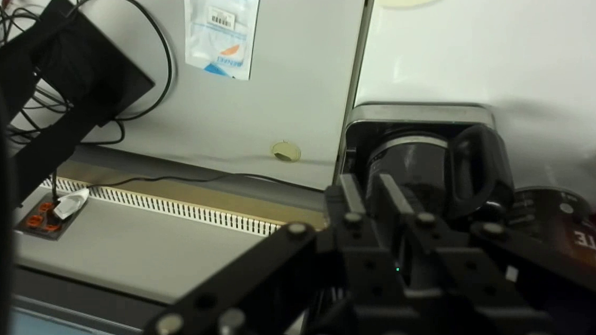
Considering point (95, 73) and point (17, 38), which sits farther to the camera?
point (95, 73)

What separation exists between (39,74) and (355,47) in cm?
70.9

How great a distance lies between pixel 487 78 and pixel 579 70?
0.334 ft

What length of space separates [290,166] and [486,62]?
55.0 centimetres

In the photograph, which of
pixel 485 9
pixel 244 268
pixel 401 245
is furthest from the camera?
pixel 485 9

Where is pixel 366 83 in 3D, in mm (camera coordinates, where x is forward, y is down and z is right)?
(571, -124, 101)

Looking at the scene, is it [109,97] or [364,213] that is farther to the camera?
[109,97]

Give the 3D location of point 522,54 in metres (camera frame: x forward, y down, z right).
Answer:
(0.485, -0.141, 0.280)

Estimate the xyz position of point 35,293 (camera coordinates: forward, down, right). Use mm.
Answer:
(772, 251, -523)

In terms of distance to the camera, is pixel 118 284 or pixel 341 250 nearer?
pixel 341 250

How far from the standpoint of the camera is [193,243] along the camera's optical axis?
88.8cm

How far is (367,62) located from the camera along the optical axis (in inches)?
21.50

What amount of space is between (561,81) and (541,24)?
0.288 ft

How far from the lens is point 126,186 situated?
37.97 inches

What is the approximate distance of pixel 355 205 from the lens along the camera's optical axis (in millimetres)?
146

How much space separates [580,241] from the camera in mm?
515

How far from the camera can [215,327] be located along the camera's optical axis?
86mm

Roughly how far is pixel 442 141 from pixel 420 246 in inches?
16.64

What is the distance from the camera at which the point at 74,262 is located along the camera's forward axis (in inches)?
33.39

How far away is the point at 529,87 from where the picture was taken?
513 millimetres

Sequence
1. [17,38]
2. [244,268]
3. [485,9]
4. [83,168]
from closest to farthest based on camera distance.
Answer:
[244,268], [485,9], [17,38], [83,168]

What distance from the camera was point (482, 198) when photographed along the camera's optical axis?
15.88 inches
